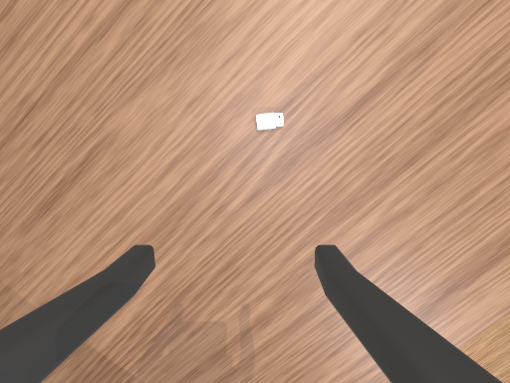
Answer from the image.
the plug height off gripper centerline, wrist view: 5 cm up
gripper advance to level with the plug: 23 cm
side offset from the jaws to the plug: 2 cm right
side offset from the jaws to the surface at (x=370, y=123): 13 cm right
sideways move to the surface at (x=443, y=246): 22 cm right
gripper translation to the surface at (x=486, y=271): 27 cm right, 12 cm down and 22 cm forward
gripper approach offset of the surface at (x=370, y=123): 23 cm
